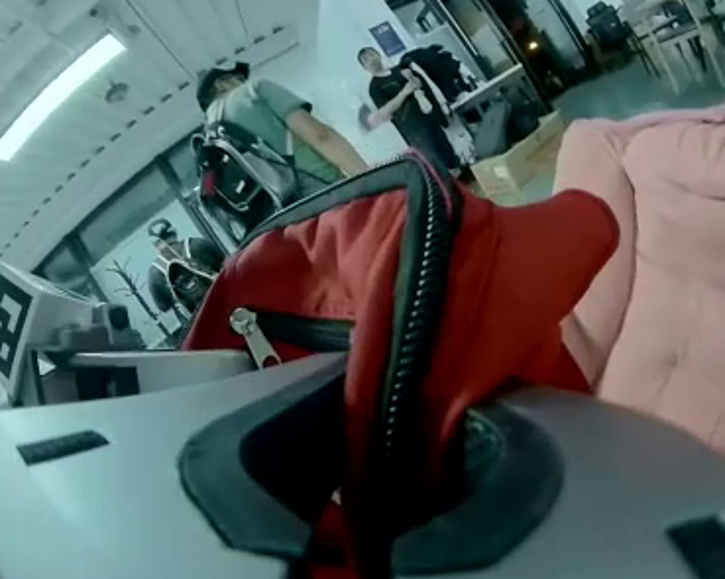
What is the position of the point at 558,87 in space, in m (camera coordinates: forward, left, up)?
(2.774, -2.591, 2.506)

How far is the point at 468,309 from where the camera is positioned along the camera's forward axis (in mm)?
83

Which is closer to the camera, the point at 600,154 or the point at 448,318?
the point at 448,318

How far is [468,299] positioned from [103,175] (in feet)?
11.887

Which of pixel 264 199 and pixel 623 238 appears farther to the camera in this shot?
pixel 264 199

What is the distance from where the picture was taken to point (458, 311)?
83 millimetres

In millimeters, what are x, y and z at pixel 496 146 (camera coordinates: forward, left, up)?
(1743, -929, 956)

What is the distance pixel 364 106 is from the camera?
2526mm

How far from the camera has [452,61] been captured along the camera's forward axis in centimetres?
237.1

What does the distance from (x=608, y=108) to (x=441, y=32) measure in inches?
87.48

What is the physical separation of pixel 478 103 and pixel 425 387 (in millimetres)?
2611

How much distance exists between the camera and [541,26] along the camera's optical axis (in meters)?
2.495

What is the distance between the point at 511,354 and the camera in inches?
3.26

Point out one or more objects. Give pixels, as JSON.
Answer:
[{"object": "backpack", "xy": [329, 256]}]

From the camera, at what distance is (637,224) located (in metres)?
0.334

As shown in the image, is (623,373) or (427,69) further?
(427,69)

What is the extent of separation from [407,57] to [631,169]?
2900 mm

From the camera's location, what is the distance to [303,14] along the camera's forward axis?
77.10 inches
